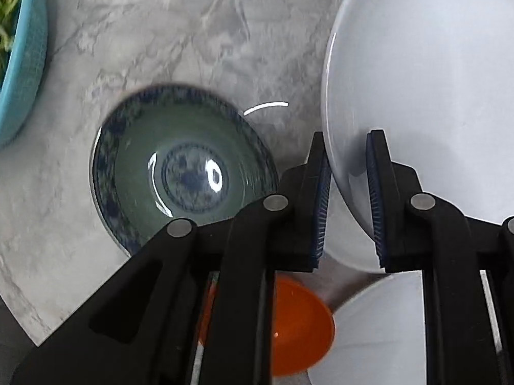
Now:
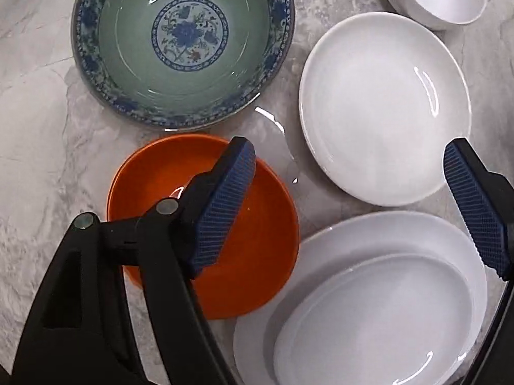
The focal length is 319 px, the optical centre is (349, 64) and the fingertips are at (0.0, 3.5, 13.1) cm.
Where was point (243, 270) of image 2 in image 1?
[300, 333]
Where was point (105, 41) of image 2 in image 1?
[133, 216]
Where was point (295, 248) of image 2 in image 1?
[334, 319]
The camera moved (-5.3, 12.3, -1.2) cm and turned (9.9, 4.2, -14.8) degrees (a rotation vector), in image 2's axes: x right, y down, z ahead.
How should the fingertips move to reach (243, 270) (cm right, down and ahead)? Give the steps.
Match in image 1: (300, 333)
Lens distortion: too large to triangulate
Depth by eye ≈ 18.3 cm
Right of the camera ≈ -7.6 cm
Down from the camera ≈ 14.7 cm
Offset = (right, down, depth) − fingertips = (-7.6, 14.7, 18.3) − (0.0, 3.5, 13.1) = (-7.6, 11.2, 5.2) cm
Would the fingertips close on that exact spot? no
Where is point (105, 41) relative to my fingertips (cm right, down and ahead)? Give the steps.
Match in image 1: (133, 216)
Lens distortion: too large to triangulate
Depth by eye ≈ 18.1 cm
Right of the camera ≈ -17.8 cm
Down from the camera ≈ -1.7 cm
Offset = (right, down, depth) − fingertips = (-17.8, -1.7, 18.1) − (0.0, 3.5, 13.1) = (-17.8, -5.2, 5.0) cm
Would the fingertips close on that exact spot? no
